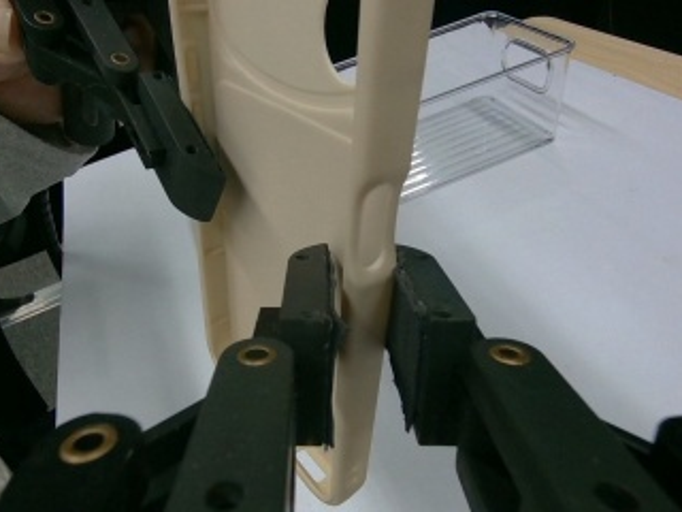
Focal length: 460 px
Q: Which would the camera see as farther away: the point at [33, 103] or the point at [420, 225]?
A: the point at [420, 225]
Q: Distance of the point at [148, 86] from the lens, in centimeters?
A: Roughly 12.6cm from the viewpoint.
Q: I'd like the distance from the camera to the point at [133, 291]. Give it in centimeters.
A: Close to 32.4cm.
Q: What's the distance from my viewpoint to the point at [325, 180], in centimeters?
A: The depth is 9.2cm.
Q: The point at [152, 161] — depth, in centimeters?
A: About 12.6cm from the camera.
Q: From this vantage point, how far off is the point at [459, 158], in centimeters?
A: About 36.7cm from the camera.
